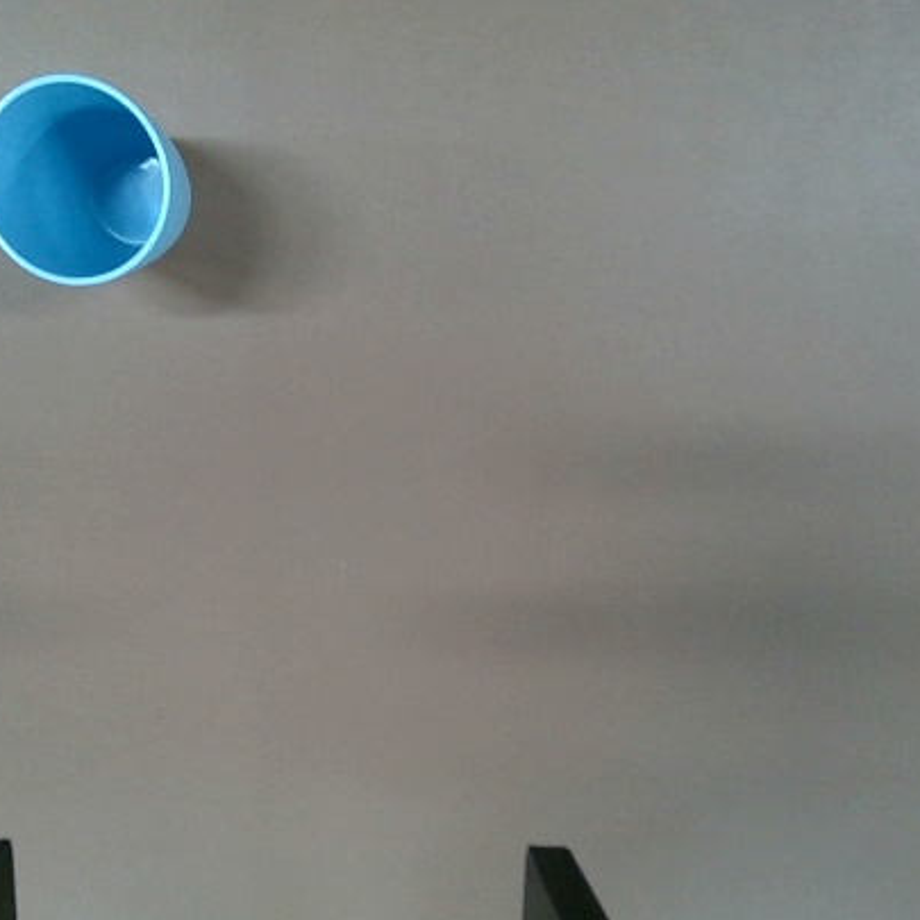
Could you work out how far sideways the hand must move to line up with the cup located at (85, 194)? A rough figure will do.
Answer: 110 mm left.
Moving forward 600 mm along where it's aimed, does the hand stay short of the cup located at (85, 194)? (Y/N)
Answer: N.
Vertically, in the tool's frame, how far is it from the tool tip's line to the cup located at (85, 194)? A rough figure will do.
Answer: 200 mm up.
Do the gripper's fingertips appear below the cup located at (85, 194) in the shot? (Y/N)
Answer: Y.
